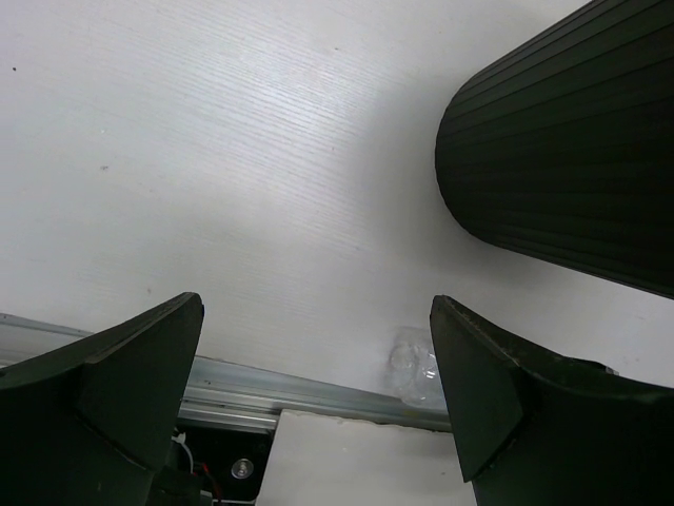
<question>If I wanted my jaws lined up with the bin at pixel [569, 158], how far would I slide sideways?
a) 138 millimeters left
b) 138 millimeters right</question>
<answer>b</answer>
<question>Along the gripper's pointing direction, how far is the fingertip plane from the bin at pixel [569, 158]?
a) 63 millimeters
b) 303 millimeters
c) 106 millimeters
d) 179 millimeters</question>
<answer>c</answer>
